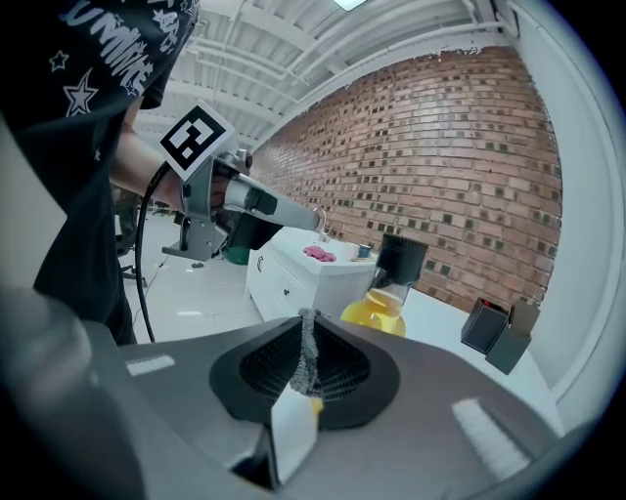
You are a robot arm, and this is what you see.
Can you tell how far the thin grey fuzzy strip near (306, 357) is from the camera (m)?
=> 0.099 metres.
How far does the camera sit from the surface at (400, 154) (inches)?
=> 28.5 inches.
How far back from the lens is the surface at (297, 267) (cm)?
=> 64.5 centimetres.
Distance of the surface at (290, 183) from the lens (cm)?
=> 173.7 centimetres.
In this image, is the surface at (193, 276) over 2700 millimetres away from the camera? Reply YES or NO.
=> NO.
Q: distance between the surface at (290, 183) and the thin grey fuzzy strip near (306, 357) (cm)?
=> 186.9 centimetres.
